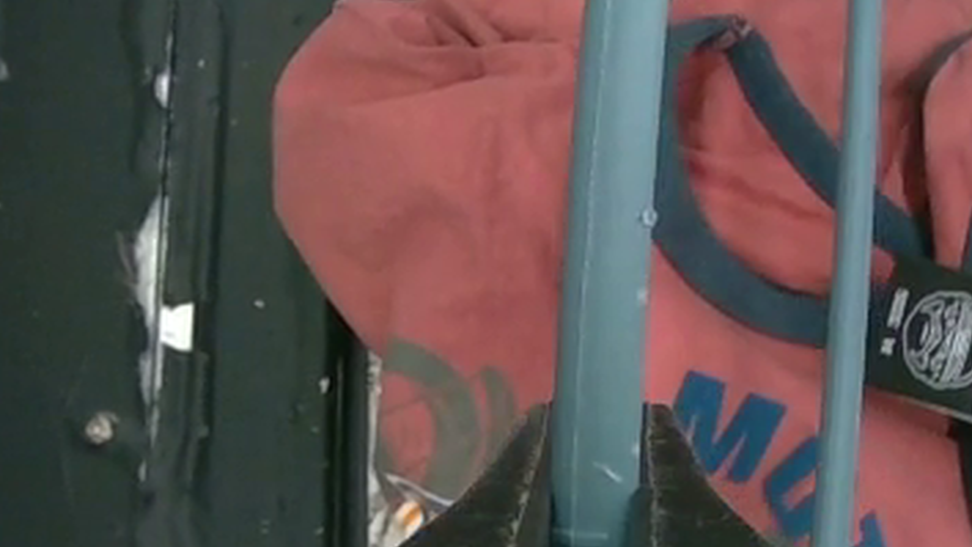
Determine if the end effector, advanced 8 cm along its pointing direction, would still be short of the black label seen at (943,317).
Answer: Yes.
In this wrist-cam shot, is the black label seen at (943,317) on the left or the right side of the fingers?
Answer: Right.
